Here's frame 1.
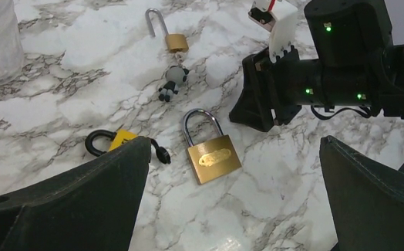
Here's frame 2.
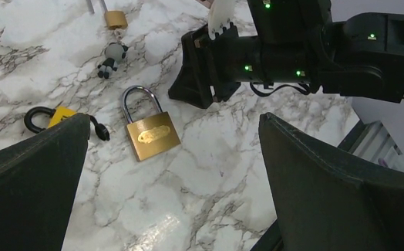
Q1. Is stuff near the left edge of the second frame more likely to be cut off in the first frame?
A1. no

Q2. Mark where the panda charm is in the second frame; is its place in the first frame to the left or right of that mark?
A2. right

